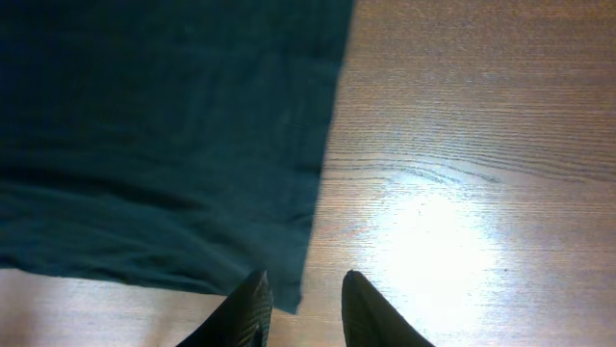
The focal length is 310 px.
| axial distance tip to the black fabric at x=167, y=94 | 18.9 cm |
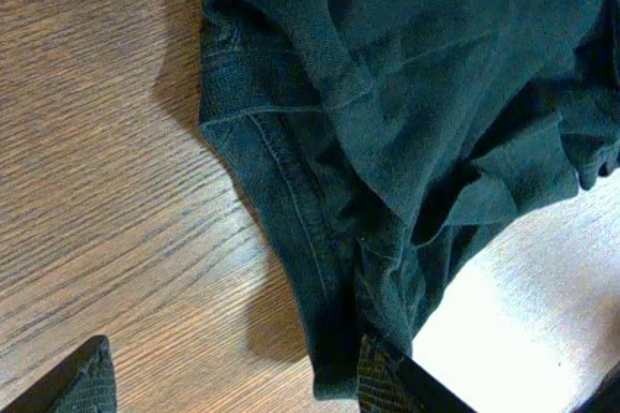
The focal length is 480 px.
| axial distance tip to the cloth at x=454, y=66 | 9.3 cm |
